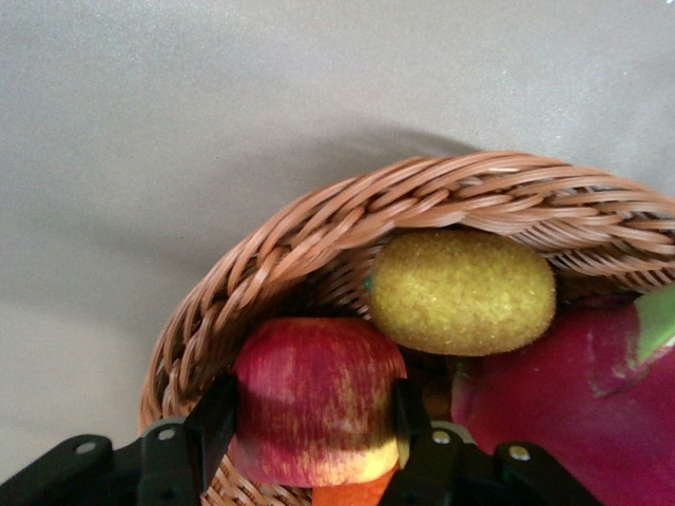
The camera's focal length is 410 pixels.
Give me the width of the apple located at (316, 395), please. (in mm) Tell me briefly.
53 millimeters or so.

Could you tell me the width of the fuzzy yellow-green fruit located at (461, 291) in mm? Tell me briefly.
Probably around 43 millimeters.

